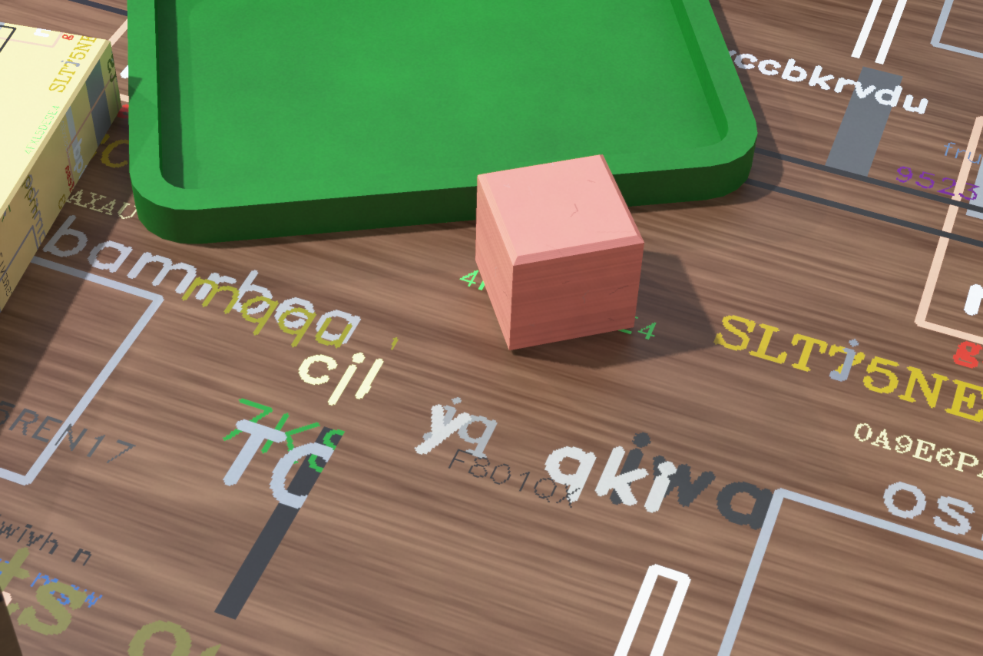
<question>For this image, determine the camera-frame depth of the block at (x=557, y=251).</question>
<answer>Approx. 368 mm.</answer>
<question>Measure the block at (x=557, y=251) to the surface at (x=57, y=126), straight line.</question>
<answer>Approx. 124 mm.</answer>
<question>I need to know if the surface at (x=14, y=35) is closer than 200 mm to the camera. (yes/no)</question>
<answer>No.</answer>
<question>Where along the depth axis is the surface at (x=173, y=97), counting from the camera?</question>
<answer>Approx. 440 mm.</answer>
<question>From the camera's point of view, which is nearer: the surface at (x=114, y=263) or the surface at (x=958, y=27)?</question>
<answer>The surface at (x=114, y=263).</answer>
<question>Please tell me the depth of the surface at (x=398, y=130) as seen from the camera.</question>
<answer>Approx. 433 mm.</answer>
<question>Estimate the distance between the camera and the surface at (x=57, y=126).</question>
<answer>Approx. 402 mm.</answer>
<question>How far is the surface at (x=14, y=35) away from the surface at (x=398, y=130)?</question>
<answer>Approx. 97 mm.</answer>
